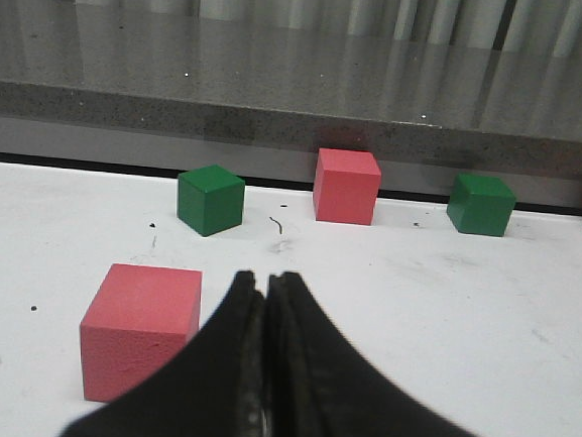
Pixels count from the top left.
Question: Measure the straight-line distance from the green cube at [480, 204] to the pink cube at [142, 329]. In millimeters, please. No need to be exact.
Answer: about 382 millimeters

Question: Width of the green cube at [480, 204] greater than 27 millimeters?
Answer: yes

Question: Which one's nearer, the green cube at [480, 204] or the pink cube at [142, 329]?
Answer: the pink cube

